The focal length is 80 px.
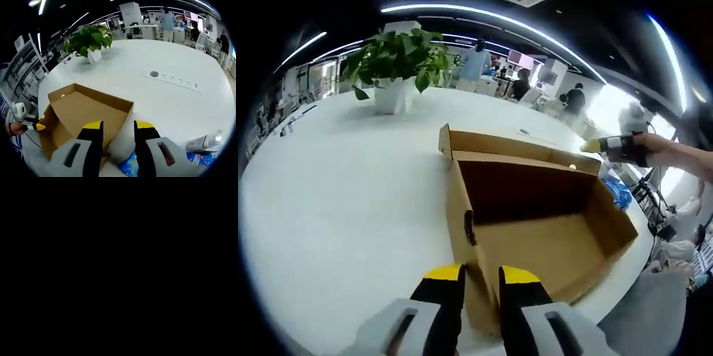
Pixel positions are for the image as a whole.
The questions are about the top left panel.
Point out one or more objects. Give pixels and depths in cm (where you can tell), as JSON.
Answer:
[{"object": "blue soft packet", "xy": [129, 165]}, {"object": "socket strip", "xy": [177, 79], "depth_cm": 26.6}, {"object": "box", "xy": [81, 111], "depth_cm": 21.7}, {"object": "potted plant", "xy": [90, 40], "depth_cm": 40.5}]

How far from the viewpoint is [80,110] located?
218 mm

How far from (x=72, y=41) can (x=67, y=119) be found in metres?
0.449

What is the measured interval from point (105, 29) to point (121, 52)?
226mm

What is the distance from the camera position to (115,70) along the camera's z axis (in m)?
0.409

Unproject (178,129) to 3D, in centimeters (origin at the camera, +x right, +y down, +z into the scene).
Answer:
(17.4, 12.0, 14.9)

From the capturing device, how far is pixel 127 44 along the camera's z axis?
2.254ft

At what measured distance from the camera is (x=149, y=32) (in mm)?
2069

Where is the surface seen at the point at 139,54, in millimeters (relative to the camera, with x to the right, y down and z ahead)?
(144, -223, 482)

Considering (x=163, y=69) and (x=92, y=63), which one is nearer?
(x=163, y=69)

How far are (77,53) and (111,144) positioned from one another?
1.762 feet

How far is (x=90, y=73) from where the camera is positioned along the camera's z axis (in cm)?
45.8

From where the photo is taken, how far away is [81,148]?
4.5 centimetres

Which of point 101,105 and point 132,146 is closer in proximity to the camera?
point 132,146

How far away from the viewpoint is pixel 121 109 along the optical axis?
0.225m

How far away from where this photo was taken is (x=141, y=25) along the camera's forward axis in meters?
2.173

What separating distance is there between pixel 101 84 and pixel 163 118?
294 mm
